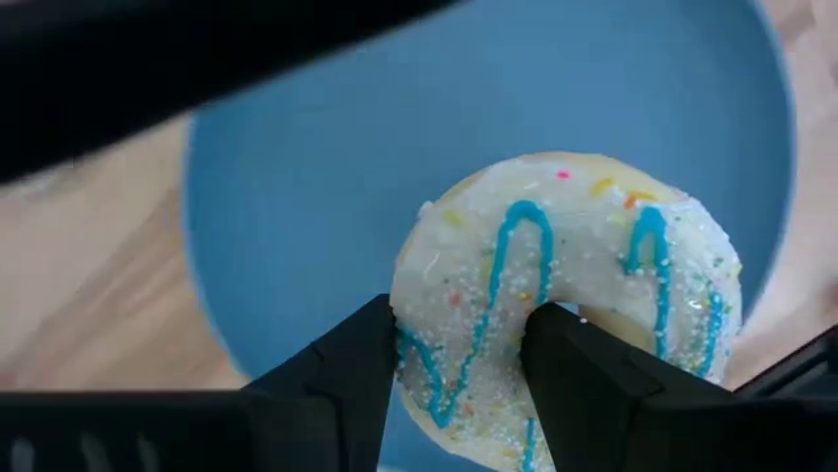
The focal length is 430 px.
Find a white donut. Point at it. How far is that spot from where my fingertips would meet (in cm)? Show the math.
Where the fingertips would meet: pixel (461, 315), depth ~ 11.0 cm
White donut: pixel (559, 227), depth ~ 8.7 cm
Ahead = object depth - fingertip depth = 8.7 - 11.0 = -2.3 cm
Right of the fingertips ~ 1.8 cm
Down from the fingertips ~ -2.2 cm
Distance = sqrt(ahead**2 + right**2 + down**2) = sqrt((-2.3)**2 + 1.8**2 + (-2.2)**2) = 3.7 cm
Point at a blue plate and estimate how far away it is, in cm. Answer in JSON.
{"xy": [642, 80], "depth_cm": 14.9}
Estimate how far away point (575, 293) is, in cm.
8.9
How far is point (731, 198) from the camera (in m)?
0.160
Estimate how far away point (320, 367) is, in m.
0.066
